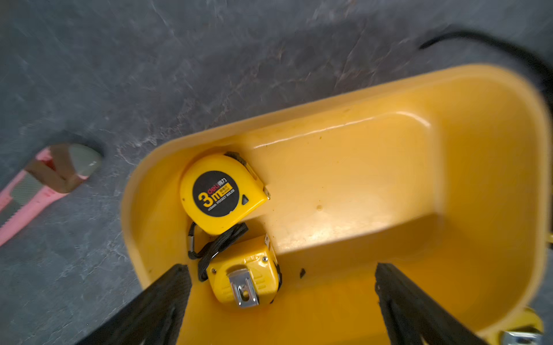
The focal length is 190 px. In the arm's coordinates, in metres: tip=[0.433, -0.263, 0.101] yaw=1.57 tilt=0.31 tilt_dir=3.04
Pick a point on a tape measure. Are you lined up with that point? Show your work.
Tape measure: at (223, 191)
Where the gripper would land: (274, 212)
Error right in the image ~ -0.038 m
Error up in the image ~ 0.027 m
Image right, in the arm's axes = (cos(yaw), sin(yaw)) = (cos(1.57), sin(1.57)) = (0.001, 1.000)
Image up, in the arm's axes = (-sin(yaw), cos(yaw)) = (-1.000, 0.001)
Move = error right * image right + error up * image up = -0.038 * (0.001, 1.000) + 0.027 * (-1.000, 0.001) = (-0.027, -0.038) m
Target = tip + move = (0.433, -0.263) + (-0.027, -0.038) = (0.406, -0.301) m
Length of the move = sqrt((-0.027)**2 + (-0.038)**2) = 0.047 m
Lined up (within 0.02 m)? 0.047 >= 0.02, so no
